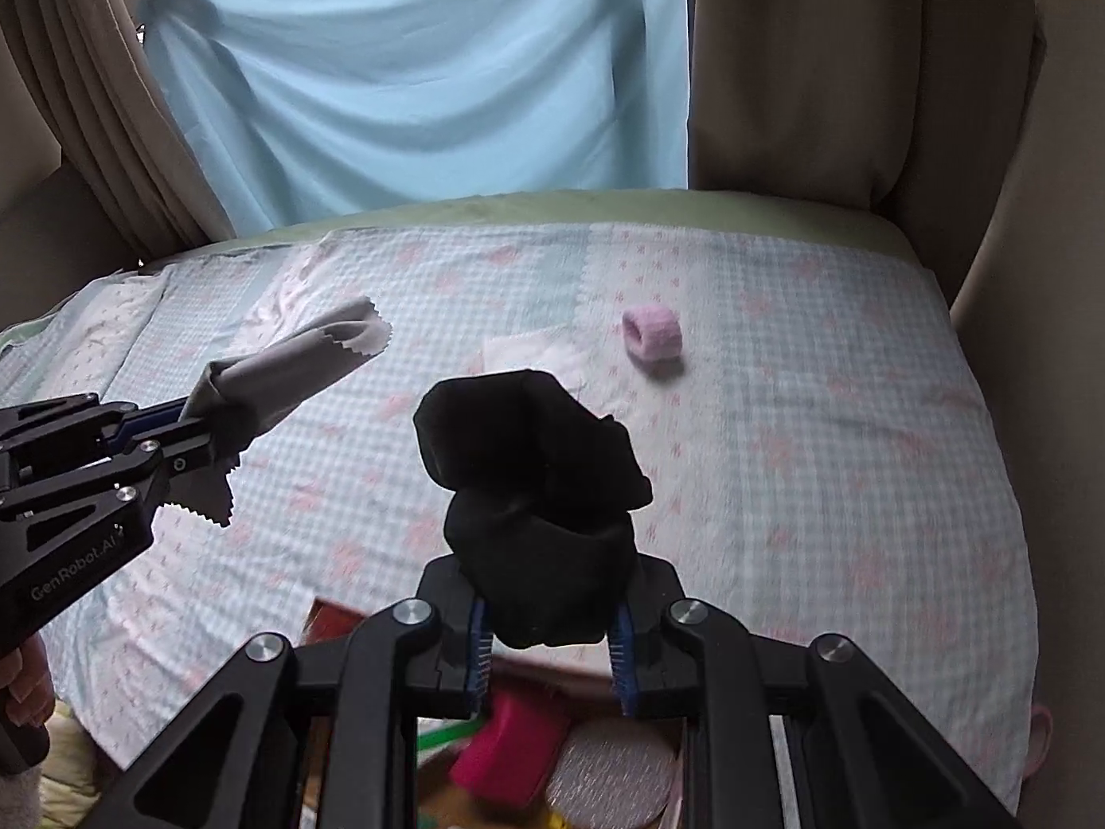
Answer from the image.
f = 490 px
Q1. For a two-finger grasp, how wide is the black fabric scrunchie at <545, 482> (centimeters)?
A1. 4.4 cm

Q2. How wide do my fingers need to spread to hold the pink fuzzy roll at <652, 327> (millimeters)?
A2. 64 mm

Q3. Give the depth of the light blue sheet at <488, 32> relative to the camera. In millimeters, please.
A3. 736 mm

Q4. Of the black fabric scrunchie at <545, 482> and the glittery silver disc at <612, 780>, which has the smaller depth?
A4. the black fabric scrunchie

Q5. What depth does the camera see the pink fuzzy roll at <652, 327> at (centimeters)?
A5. 50.9 cm

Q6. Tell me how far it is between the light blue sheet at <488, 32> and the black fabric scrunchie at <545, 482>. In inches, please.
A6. 37.7 in

